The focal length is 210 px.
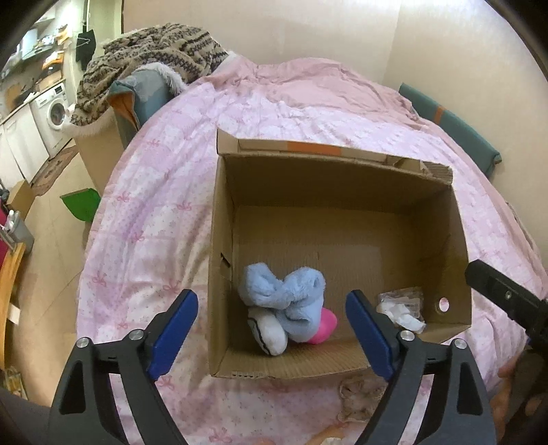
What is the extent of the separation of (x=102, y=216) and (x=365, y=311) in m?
0.360

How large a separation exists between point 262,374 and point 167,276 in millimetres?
184

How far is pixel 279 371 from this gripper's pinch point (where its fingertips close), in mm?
73

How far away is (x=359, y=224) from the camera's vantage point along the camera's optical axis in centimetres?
27.8

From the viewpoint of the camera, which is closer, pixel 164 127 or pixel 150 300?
pixel 150 300

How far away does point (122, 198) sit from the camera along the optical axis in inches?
10.65

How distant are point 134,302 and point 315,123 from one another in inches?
26.62

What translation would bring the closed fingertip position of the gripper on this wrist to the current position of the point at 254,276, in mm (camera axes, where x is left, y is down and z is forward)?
(15, 5, 61)

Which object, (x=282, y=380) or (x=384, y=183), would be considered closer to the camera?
(x=282, y=380)

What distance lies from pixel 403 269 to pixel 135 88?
598 mm

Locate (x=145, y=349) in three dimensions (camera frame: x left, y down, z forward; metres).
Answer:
(0.050, 0.046, 0.063)

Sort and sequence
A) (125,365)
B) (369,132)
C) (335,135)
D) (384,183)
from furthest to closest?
(369,132)
(335,135)
(384,183)
(125,365)

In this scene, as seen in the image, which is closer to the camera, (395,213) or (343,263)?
(343,263)

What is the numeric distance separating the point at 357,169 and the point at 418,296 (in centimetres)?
20.2

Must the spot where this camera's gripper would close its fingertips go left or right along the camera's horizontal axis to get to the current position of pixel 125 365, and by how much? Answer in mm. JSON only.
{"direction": "left", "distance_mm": 51}

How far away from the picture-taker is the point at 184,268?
26.0 cm

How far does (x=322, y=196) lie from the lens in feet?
0.821

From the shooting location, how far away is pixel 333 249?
0.265 m

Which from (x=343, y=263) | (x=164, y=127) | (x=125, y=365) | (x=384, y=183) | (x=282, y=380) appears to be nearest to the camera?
(x=125, y=365)

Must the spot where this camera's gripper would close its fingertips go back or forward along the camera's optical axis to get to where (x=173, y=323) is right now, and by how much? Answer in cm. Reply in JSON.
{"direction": "back", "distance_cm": 4.8}

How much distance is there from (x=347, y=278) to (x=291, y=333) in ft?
0.367

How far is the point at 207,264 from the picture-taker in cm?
26.6

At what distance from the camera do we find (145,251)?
0.848ft

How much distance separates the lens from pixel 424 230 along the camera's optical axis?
255 millimetres

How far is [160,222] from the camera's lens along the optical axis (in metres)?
0.287

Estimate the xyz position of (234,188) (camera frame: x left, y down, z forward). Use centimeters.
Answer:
(4.1, -4.9, 22.6)

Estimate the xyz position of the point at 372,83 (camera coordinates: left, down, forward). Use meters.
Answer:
(-0.663, -0.978, 1.009)
